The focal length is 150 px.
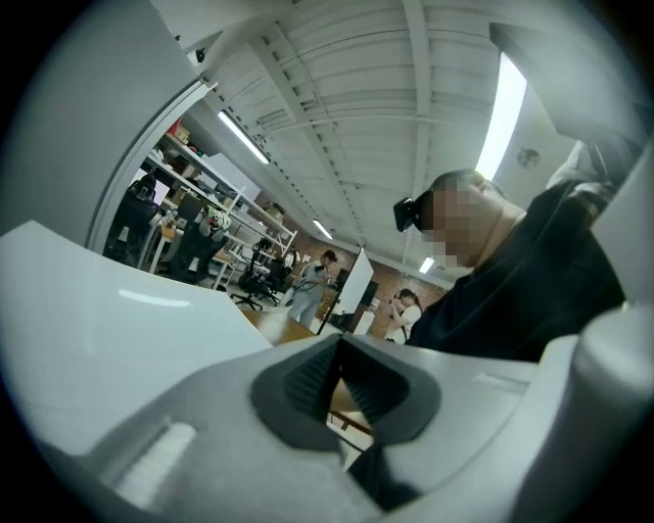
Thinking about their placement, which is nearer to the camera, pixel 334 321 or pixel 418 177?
pixel 418 177

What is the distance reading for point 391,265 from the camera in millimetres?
4041

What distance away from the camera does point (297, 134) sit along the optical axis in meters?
1.820

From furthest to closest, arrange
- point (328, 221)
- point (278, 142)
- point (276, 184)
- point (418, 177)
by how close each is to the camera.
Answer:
1. point (328, 221)
2. point (276, 184)
3. point (278, 142)
4. point (418, 177)

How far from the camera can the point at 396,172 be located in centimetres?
176.8

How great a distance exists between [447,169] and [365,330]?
3474mm

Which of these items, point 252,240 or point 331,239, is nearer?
point 252,240

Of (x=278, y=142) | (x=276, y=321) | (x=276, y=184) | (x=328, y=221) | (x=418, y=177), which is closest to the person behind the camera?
(x=276, y=321)

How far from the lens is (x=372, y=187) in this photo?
230.1 cm

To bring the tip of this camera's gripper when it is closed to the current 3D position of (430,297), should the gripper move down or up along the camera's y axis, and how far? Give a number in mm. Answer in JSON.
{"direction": "down", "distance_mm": 937}

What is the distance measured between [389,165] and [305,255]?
339.7 centimetres

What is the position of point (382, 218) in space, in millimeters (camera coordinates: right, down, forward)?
(1013, -844, 2980)

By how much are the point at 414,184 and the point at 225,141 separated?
3.143m

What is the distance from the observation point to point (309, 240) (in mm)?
4669

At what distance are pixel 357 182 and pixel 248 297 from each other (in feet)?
8.466

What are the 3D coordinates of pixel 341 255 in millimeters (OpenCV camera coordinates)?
(268, -113, 4334)

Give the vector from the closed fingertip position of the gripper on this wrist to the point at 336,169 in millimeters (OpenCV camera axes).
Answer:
(62, -1514, 2166)

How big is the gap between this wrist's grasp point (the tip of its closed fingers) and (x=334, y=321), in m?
3.609

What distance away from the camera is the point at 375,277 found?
4.092 meters

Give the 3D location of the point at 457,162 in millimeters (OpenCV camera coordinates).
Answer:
(1276, -994, 1170)

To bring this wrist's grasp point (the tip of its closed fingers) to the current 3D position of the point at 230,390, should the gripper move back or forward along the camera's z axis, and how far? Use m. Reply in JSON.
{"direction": "back", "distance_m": 0.065}

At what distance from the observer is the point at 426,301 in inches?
141.19

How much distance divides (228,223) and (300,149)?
1.632 meters

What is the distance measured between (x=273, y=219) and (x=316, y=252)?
1.771 metres

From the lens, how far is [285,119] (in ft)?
5.228

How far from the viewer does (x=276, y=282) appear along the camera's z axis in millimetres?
3165

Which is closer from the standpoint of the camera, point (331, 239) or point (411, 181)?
point (411, 181)
